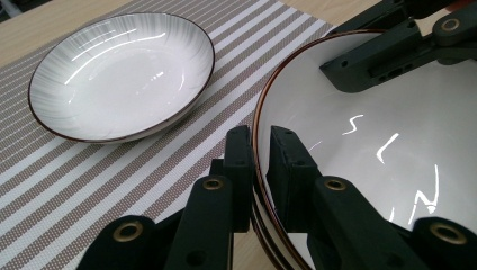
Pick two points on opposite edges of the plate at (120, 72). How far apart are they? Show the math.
True size: about 17.6 cm
Edge pixels: (28, 102), (214, 55)
Size in pixels = sqrt((214 - 28)^2 + (102 - 55)^2) = 192 px
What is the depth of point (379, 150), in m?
0.14
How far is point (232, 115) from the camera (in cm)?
24.4
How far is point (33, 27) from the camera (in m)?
0.34
